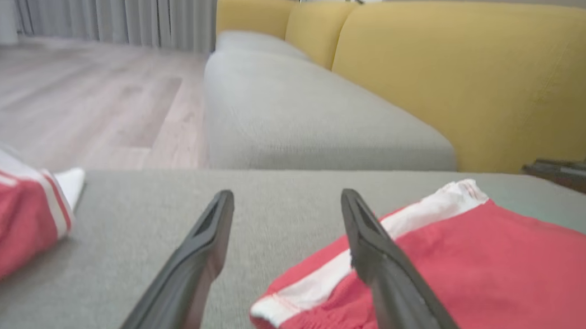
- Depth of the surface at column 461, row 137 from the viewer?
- The camera is 28.8 in from the surface at column 461, row 137.
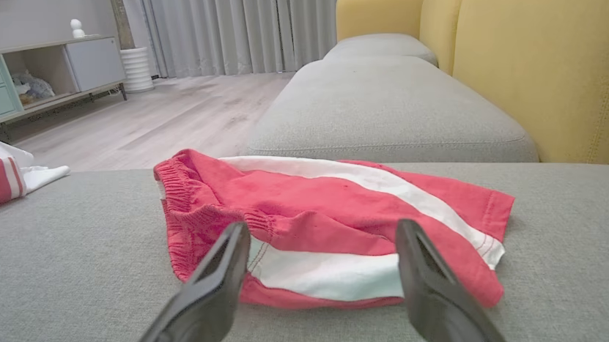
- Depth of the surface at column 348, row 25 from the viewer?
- The camera is 111.7 in from the surface at column 348, row 25.
